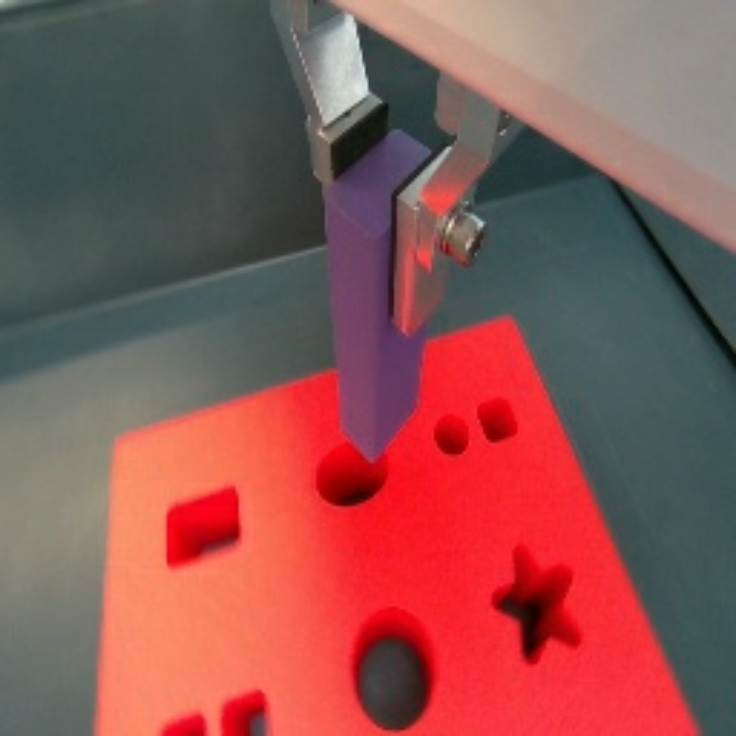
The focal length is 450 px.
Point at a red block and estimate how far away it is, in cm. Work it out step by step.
Location: (257, 559)
Edges: (110, 527), (605, 527)
Apparent size = 605 - 110 = 495 px
Physical size: about 23.6 cm
Depth = focal length * physical size / apparent size = 450 * 23.6 / 495 = 21.5 cm
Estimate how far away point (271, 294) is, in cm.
34.5
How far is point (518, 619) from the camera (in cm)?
22.5
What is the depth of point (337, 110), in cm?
12.6
